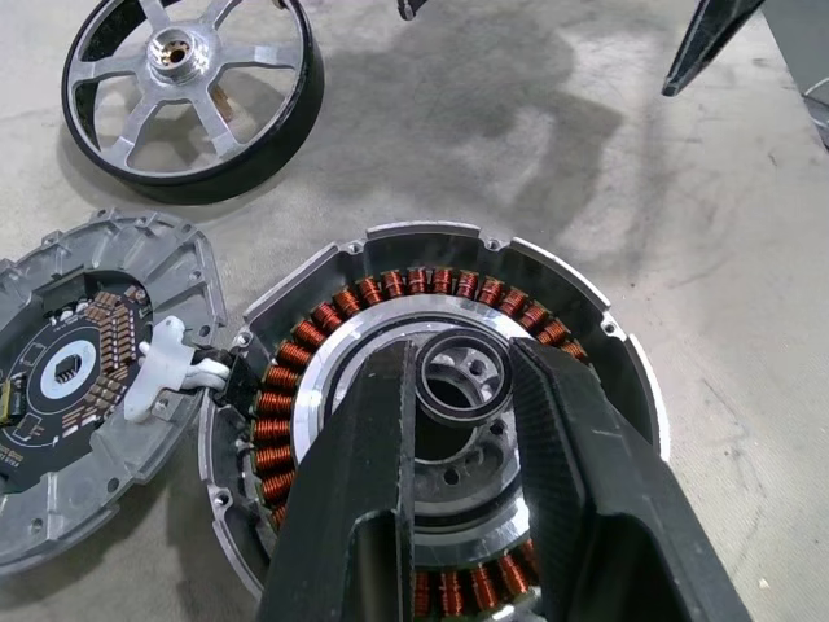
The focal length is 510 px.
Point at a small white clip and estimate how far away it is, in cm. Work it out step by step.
Location: (170, 369)
Opposite edges: (126, 419), (194, 352)
Span in pixels = sqrt((194 - 126)^2 + (419 - 352)^2) = 95 px
True span: about 1.9 cm
Distance from the camera = focal length * true span / span in pixels = 510 * 1.9 / 95 = 10.2 cm
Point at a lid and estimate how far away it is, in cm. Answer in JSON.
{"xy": [77, 349], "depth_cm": 13.0}
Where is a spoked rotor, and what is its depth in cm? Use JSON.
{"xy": [196, 99], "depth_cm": 15.7}
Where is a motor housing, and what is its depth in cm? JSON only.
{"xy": [569, 290], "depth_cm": 12.2}
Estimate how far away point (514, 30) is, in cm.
21.6
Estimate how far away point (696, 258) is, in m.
0.160
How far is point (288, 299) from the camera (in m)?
0.122
